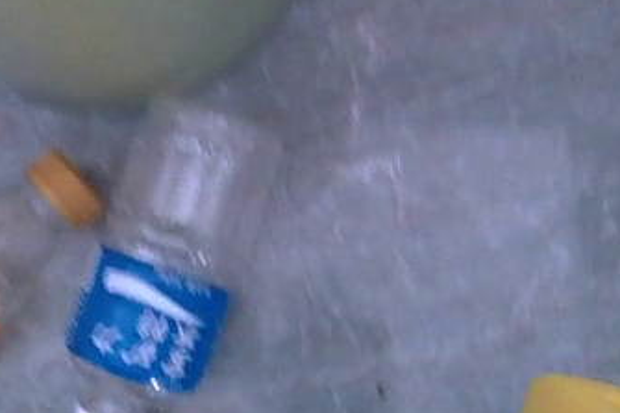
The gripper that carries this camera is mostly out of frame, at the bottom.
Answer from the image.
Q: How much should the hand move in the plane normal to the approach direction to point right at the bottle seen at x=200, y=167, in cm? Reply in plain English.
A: To center the bottle seen at x=200, y=167 on the tool axis, the gripper moves 0.3 centimetres to the left and 7.8 centimetres down.
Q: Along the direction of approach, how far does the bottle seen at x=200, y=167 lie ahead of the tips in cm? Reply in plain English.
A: Measured along the approach axis, the fingertips are short of the bottle seen at x=200, y=167 by 20.8 centimetres.
